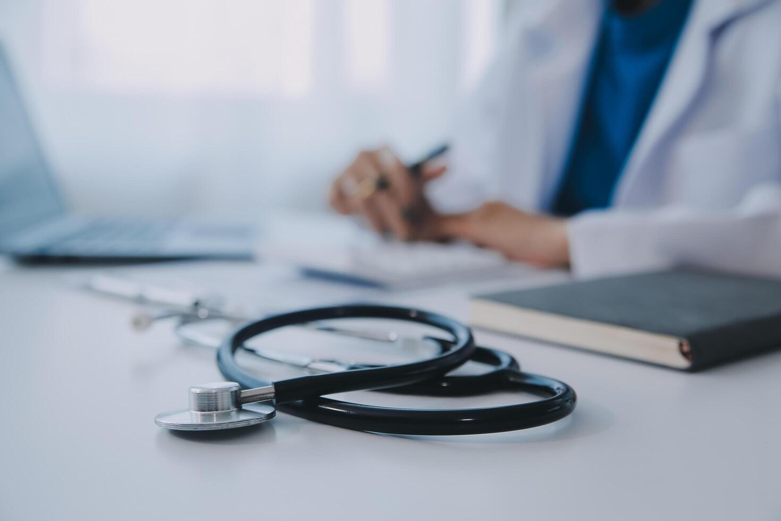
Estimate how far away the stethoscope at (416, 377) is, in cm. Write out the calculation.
Edges: (189, 388), (575, 394)
True size ~ 14.4 cm
Size in pixels = sqrt((575 - 189)**2 + (394 - 388)**2) = 386 px
Focal length ~ 640 px
Depth = focal length * true size / size in pixels = 640 * 14.4 / 386 = 23.9 cm
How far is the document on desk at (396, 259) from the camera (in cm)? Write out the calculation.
Edges: (265, 223), (504, 269)
True size ~ 22.6 cm
Size in pixels = sqrt((504 - 265)**2 + (269 - 223)**2) = 243 px
Depth = focal length * true size / size in pixels = 640 * 22.6 / 243 = 59.5 cm
